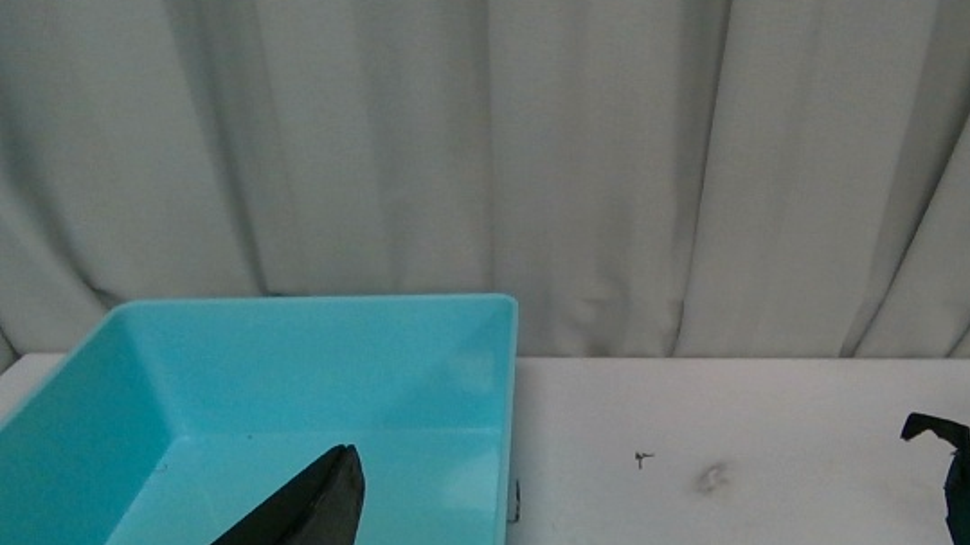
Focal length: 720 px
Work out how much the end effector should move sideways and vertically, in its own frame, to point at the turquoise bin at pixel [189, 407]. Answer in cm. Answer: Left 26.0 centimetres, down 22.4 centimetres.
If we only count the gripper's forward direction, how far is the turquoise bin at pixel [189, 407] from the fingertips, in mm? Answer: 291 millimetres.
